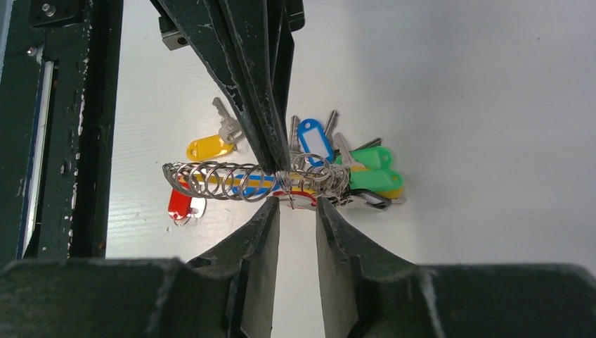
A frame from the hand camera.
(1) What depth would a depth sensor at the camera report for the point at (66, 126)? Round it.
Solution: Approximately 33 cm.
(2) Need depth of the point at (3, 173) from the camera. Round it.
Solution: Approximately 33 cm.
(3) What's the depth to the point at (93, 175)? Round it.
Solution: Approximately 33 cm.
